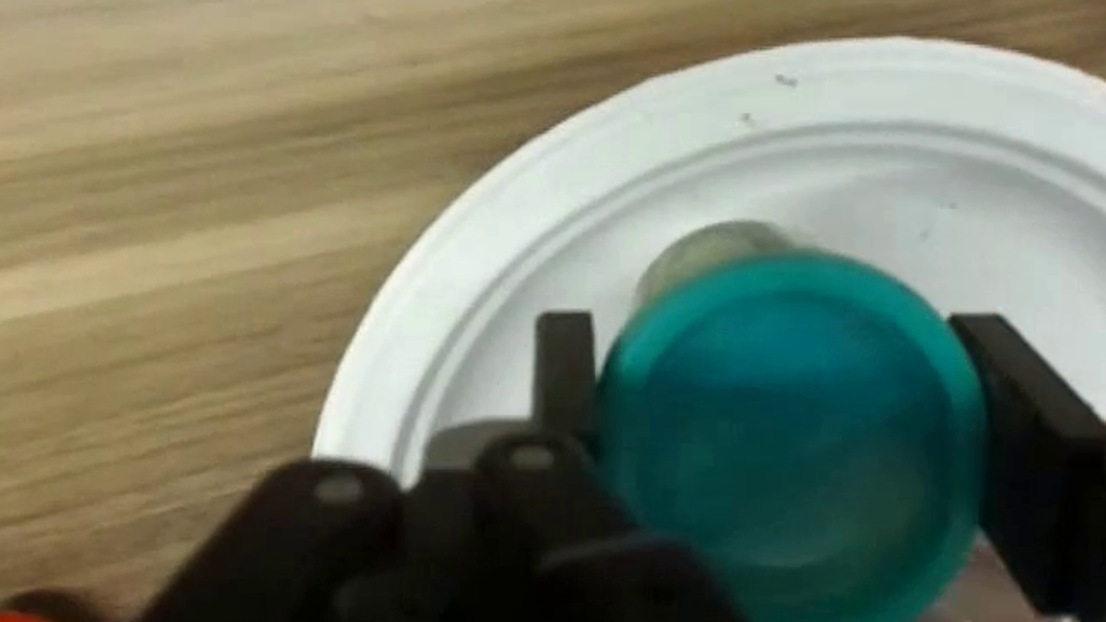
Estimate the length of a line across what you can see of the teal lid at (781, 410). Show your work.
True size ≈ 5.0 cm
Edge pixels: (660, 298), (956, 572)
Size in the image = √((956 − 660)² + (572 − 298)²) = 403 px
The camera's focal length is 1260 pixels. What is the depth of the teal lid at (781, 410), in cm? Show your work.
Depth = focal length × true size ÷ size in the image = 1260 × 5.0 ÷ 403 = 15.6 cm
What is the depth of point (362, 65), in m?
0.254
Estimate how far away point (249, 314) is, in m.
0.271
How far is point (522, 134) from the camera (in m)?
0.258
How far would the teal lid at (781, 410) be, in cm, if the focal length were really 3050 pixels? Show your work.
Depth = focal length × true size ÷ size in the image = 3050 × 5.0 ÷ 403 = 37.8 cm
